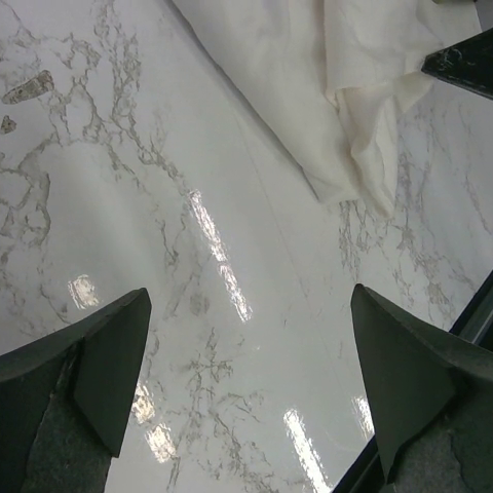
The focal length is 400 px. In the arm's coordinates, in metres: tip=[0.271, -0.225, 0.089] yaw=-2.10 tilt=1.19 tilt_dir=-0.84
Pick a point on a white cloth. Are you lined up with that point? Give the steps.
White cloth: at (326, 69)
Where the gripper would land if lowered straight down: (156, 308)
Gap right in the image ≈ 0.100 m
Gap up in the image ≈ 0.165 m
Image right, in the arm's axes = (cos(yaw), sin(yaw)) = (cos(-2.10), sin(-2.10)) = (-0.505, -0.863)
Image up, in the arm's axes = (-sin(yaw), cos(yaw)) = (0.863, -0.505)
Move = gap right × image right + gap up × image up = 0.100 × (-0.505, -0.863) + 0.165 × (0.863, -0.505) = (0.092, -0.170) m
New position = tip + move = (0.271, -0.225) + (0.092, -0.170) = (0.363, -0.395) m
Distance to move = √(0.092² + (-0.170)²) = 0.193 m
Lined up (within 0.02 m)? 0.193 ≥ 0.02, so no
